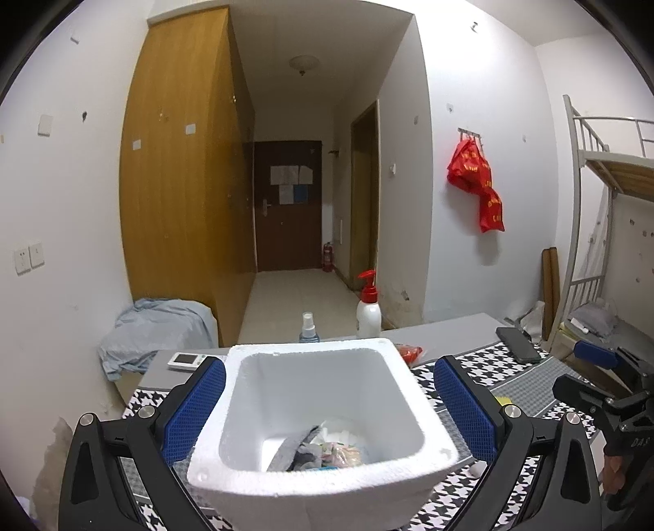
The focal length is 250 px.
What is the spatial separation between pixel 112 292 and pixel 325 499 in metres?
1.509

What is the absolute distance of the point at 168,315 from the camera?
1160 millimetres

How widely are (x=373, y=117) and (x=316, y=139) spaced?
1.739m

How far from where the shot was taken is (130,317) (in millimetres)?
1083

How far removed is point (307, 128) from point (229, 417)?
406.8 centimetres

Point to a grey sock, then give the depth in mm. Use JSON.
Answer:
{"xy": [293, 448], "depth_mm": 217}

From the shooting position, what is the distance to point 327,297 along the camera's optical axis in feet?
9.496

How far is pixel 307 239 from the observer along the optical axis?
391.1 centimetres

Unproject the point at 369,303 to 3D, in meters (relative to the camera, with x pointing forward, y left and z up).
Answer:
(0.416, -0.067, -0.032)

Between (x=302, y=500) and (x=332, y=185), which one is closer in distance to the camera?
(x=302, y=500)

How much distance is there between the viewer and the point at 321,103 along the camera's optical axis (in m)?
3.005

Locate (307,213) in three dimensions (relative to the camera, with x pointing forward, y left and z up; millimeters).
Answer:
(3787, 324, 1098)

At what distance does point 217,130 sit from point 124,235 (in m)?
0.872

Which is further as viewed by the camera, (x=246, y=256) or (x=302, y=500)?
(x=246, y=256)

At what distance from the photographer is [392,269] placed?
1950 mm

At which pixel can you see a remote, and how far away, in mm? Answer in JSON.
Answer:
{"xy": [186, 360], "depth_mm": 456}

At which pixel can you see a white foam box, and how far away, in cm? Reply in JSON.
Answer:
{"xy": [322, 413], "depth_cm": 28.6}

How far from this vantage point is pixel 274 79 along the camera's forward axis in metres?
2.148

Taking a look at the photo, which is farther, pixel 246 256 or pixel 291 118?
pixel 291 118

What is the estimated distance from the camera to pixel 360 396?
27.6 cm
